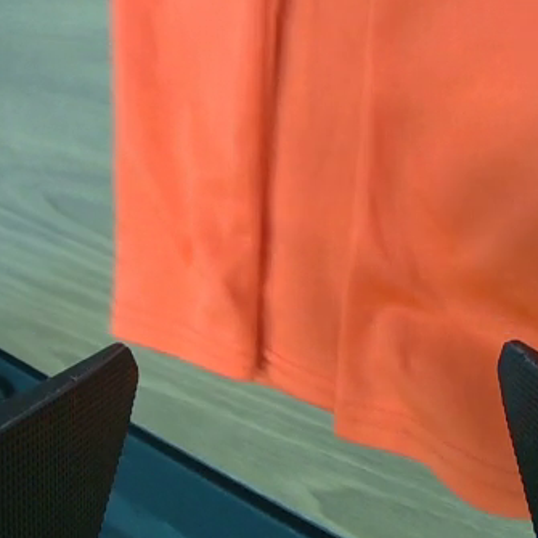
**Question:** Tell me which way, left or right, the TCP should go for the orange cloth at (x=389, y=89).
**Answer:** Right

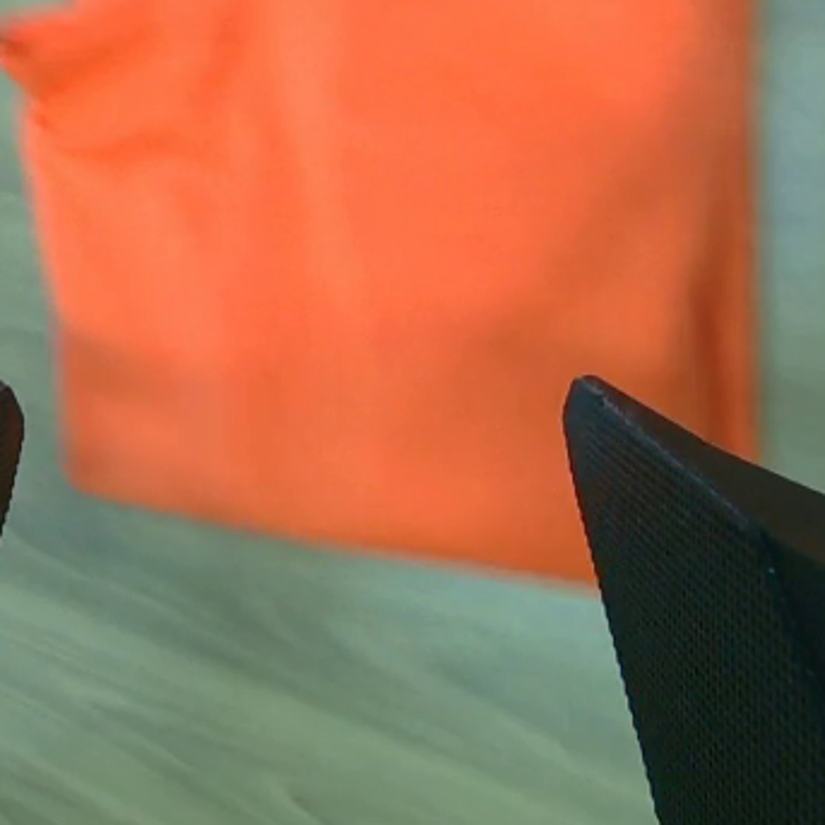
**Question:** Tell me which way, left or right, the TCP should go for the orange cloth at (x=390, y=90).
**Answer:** Right

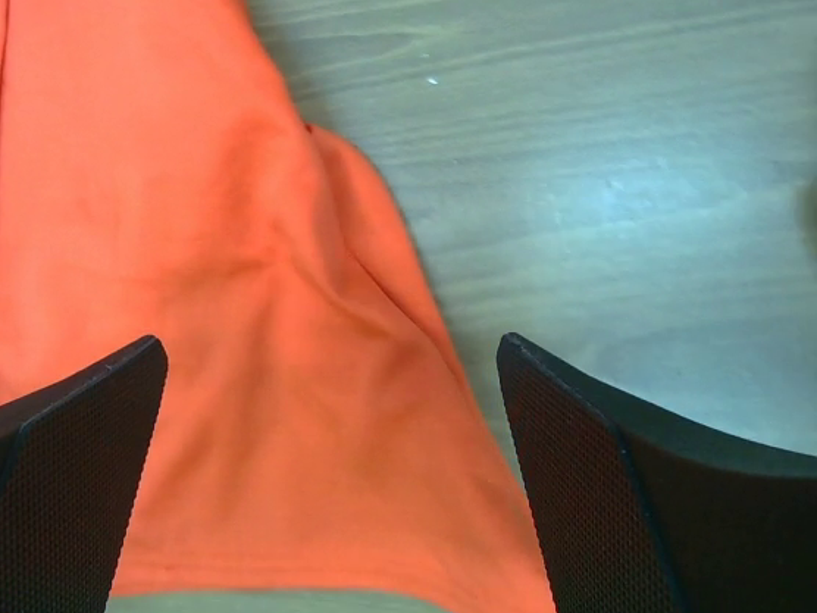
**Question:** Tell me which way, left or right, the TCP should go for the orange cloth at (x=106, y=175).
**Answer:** Left

